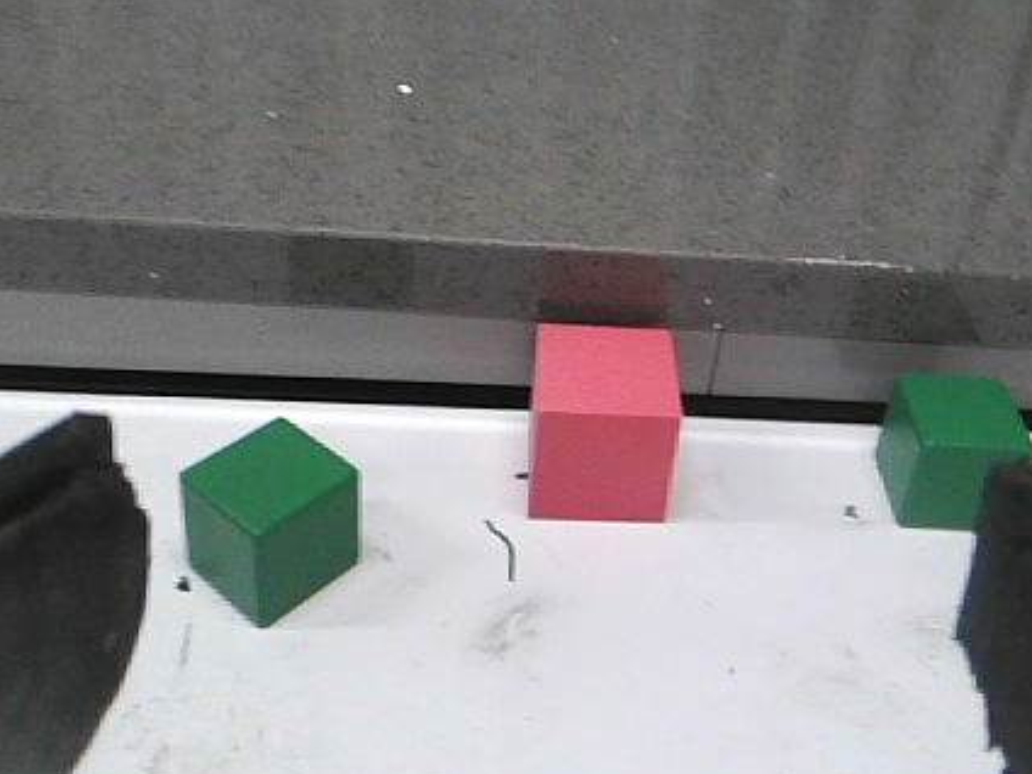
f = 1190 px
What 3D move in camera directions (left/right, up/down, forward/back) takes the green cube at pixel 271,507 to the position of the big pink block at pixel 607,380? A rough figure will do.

right by 123 mm, then up by 39 mm, then forward by 60 mm

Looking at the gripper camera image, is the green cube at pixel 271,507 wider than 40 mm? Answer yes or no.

yes

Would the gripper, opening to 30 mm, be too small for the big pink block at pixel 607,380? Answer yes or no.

yes

